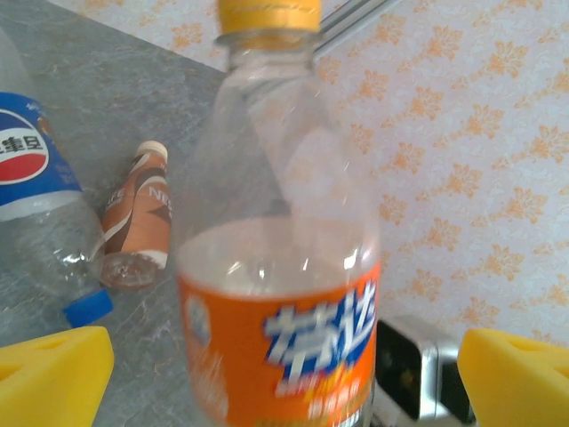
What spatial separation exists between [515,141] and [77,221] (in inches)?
22.63

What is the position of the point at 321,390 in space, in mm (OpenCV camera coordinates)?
(12, 49, 97)

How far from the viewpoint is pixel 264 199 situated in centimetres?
9.8

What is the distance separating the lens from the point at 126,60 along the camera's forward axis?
1.440 feet

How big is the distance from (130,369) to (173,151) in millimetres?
260

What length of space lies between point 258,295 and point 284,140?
0.045 m

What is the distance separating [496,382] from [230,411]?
0.070 metres

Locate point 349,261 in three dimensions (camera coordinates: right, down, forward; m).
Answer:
(0.020, 0.013, 0.098)

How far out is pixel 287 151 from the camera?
0.334 feet

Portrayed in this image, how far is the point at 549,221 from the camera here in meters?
0.505

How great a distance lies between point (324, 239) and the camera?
0.098 metres

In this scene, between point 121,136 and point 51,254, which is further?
point 121,136

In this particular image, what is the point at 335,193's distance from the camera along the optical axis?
105 millimetres

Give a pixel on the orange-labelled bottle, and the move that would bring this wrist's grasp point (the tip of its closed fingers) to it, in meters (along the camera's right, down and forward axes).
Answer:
(284,294), offset (0.000, -0.014, -0.002)

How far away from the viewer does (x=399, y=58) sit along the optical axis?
0.584 meters

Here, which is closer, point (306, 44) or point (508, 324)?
point (306, 44)

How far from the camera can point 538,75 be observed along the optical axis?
496mm
